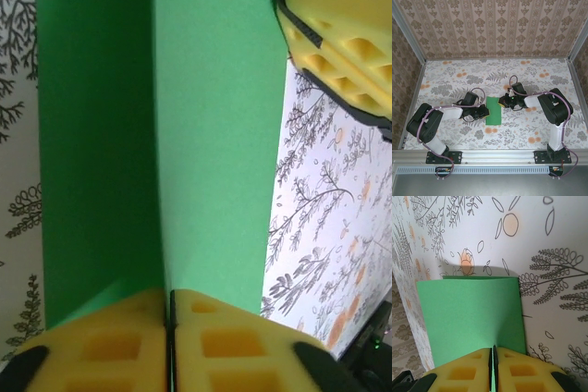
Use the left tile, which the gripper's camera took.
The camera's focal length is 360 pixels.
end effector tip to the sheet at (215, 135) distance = 5.3 cm
